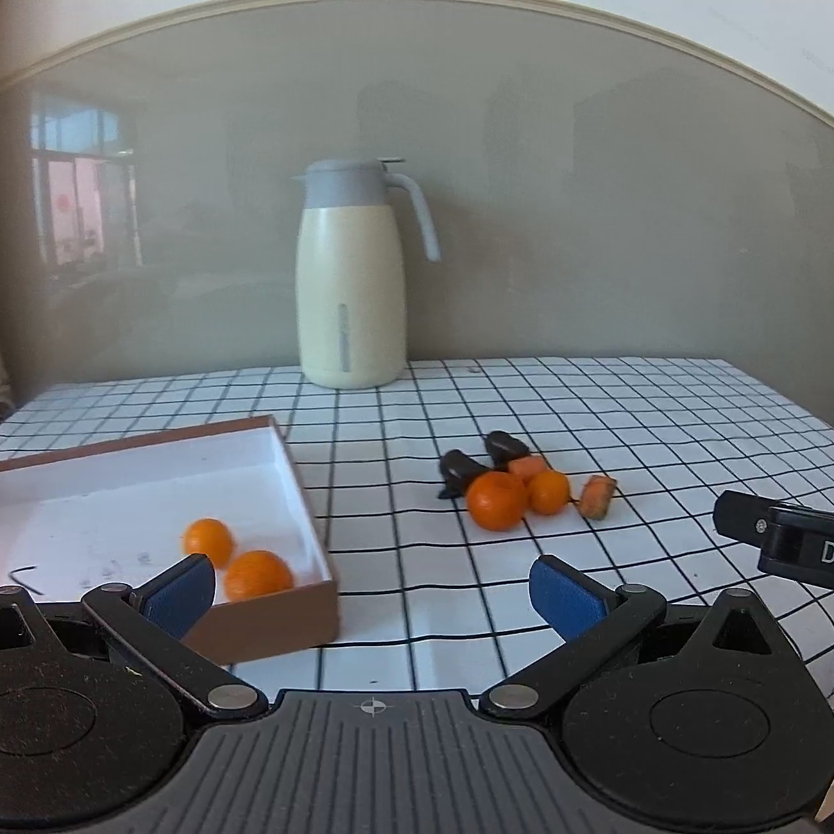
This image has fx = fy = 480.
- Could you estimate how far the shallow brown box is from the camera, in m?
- approx. 0.328 meters
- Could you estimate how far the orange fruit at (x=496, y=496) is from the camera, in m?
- approx. 0.309 meters
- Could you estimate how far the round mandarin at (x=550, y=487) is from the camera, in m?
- approx. 0.330 meters
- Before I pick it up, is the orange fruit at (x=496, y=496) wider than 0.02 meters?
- yes
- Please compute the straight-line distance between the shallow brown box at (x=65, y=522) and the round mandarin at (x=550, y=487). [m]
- approx. 0.378 meters
